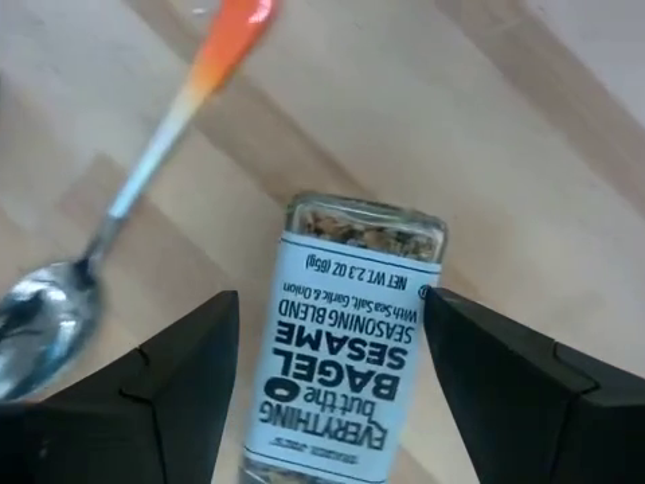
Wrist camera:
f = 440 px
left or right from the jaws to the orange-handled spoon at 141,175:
Left
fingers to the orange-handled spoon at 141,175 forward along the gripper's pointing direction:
6 centimetres
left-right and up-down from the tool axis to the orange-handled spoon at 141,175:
Left: 7 centimetres and up: 2 centimetres
